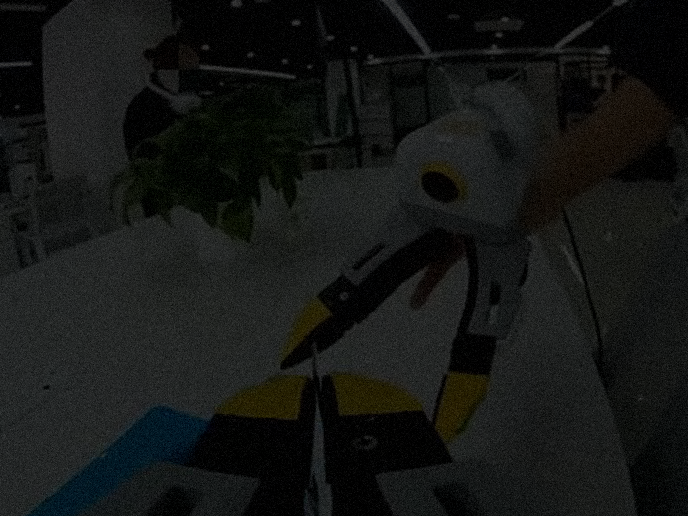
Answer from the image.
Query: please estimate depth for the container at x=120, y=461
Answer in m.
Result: 0.22m
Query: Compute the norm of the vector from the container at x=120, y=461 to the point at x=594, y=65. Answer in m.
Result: 6.47m
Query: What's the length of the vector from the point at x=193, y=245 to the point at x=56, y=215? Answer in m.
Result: 1.95m
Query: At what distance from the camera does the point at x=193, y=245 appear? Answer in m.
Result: 0.85m
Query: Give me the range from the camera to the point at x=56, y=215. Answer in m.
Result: 1.99m
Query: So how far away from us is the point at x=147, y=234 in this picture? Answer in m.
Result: 0.98m
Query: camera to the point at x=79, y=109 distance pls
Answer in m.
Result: 2.43m
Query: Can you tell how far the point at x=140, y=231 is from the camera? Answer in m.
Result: 1.02m
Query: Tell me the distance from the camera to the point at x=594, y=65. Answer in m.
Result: 4.29m
